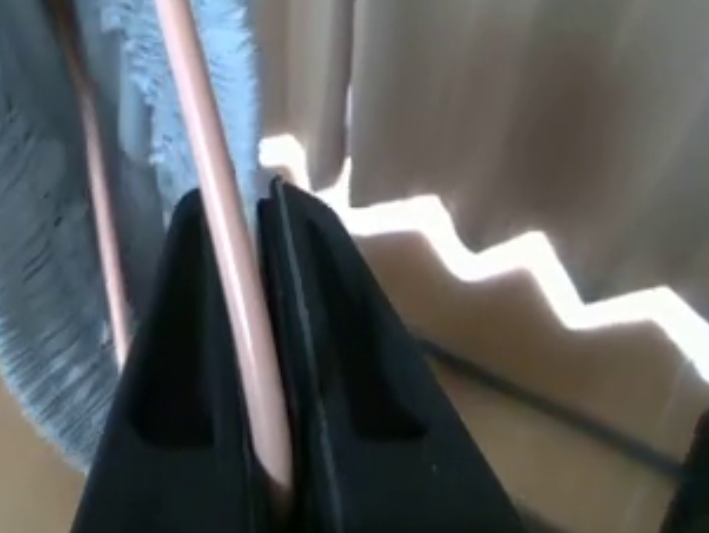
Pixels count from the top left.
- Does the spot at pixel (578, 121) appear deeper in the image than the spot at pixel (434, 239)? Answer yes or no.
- No.
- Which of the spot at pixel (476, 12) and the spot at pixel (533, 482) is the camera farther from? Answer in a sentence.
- My answer is the spot at pixel (533, 482).
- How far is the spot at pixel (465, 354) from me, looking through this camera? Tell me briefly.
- About 111.6 cm from the camera.
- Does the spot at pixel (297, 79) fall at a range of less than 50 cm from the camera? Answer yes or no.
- No.
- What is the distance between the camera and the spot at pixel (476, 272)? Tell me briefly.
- Around 117.6 cm.
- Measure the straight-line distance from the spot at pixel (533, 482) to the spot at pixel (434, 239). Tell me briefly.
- Looks like 36.0 cm.
